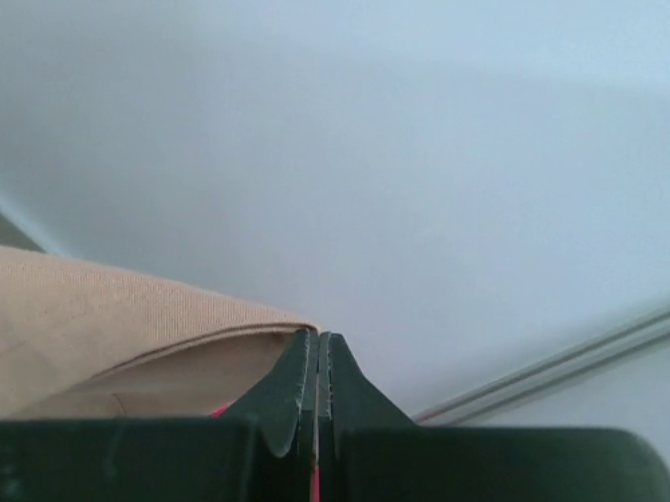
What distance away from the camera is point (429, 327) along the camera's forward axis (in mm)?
676

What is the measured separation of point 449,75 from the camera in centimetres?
51.5

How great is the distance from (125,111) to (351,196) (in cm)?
27.6

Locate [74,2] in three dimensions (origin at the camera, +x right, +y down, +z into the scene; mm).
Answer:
(-270, -257, 546)

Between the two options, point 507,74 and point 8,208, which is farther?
point 8,208

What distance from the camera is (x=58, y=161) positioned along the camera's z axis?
2.140 ft

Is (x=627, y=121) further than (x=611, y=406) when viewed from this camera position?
No

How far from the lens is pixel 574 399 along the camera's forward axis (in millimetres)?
625

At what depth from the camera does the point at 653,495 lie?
3.1 centimetres

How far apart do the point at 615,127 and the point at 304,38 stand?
1.022 feet

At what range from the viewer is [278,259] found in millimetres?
666

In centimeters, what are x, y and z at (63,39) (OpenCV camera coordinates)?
(-29.4, -22.9, 57.0)

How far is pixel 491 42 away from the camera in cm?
49.1

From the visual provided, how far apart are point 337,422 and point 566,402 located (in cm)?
63.9

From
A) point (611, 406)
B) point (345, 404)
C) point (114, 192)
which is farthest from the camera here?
point (114, 192)

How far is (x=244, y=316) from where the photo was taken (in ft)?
0.492

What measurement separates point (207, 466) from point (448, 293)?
629 mm

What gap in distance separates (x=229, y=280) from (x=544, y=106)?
43.0 centimetres

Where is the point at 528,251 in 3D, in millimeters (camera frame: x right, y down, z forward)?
(218, 0, 592)

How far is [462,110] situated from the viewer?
20.82 inches

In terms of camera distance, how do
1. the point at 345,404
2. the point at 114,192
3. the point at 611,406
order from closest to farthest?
the point at 345,404, the point at 611,406, the point at 114,192

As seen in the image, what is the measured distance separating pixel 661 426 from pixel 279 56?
564mm

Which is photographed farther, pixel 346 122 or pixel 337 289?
pixel 337 289
